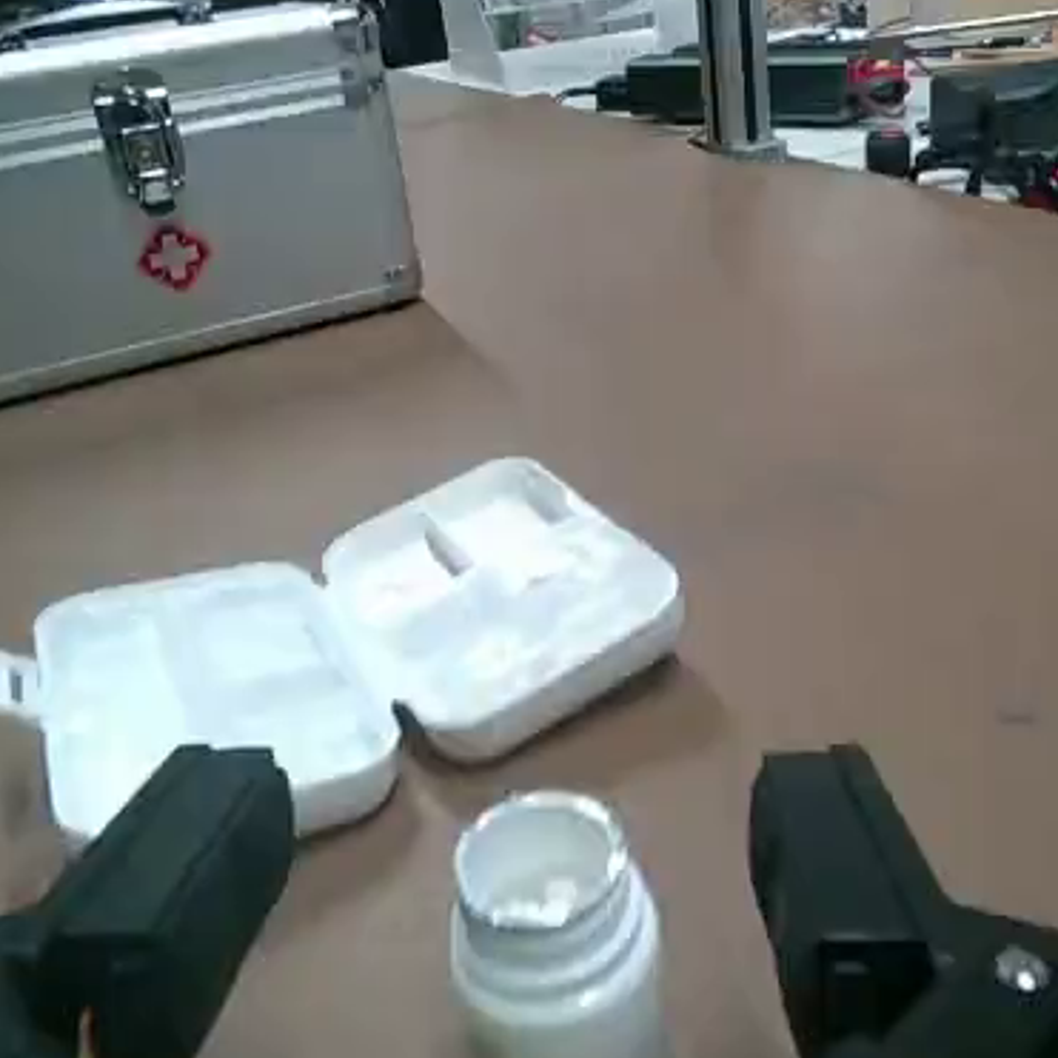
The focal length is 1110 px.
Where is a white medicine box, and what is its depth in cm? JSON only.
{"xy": [340, 657], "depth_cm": 28.9}
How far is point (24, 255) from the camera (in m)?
0.512
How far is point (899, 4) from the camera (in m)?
1.393
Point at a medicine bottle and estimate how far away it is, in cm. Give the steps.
Pixel: (557, 956)
Endpoints: (452, 962), (659, 937)
Span in the image = sqrt((659 - 452)^2 + (962 - 937)^2) = 209 px
Physical span ≈ 3.2 cm
Distance = focal length * physical span / span in the image = 1110 * 3.2 / 209 = 17.0 cm
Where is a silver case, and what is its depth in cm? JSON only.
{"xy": [132, 201], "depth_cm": 52.5}
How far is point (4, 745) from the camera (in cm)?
29.5
